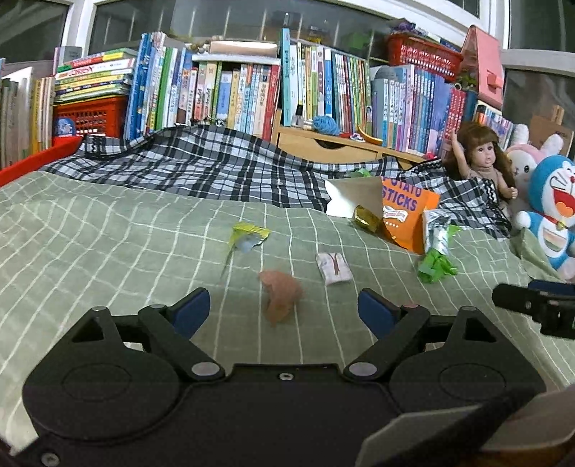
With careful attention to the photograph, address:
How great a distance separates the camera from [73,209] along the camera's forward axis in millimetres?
253

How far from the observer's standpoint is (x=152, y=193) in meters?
0.35

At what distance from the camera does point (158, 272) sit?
220 mm

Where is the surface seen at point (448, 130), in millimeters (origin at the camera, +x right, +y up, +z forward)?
(449, 265, 609)

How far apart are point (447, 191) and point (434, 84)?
0.29 metres

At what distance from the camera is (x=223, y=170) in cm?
49.9

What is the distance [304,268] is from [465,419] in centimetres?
23.2

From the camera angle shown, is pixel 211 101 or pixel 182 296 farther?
pixel 211 101

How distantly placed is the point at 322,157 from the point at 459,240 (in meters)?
0.35

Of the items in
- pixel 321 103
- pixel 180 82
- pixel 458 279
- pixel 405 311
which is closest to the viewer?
pixel 405 311

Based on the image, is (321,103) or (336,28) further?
(336,28)

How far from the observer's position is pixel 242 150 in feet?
1.90

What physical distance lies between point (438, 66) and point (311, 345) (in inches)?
29.30

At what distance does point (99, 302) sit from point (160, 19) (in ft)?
3.15

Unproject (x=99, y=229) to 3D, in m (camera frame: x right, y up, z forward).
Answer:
(-0.209, -0.003, 0.248)

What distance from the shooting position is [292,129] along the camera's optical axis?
0.60 metres

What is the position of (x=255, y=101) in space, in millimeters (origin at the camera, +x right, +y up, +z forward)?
(-70, 289, 573)

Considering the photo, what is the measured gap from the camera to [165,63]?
0.50m

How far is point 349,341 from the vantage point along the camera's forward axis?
190 millimetres

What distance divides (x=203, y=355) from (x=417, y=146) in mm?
726

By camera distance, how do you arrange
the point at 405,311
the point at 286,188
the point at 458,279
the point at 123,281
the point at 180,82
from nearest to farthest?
the point at 405,311 → the point at 123,281 → the point at 458,279 → the point at 286,188 → the point at 180,82

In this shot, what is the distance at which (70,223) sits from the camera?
0.792ft

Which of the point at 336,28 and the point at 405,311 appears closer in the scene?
the point at 405,311
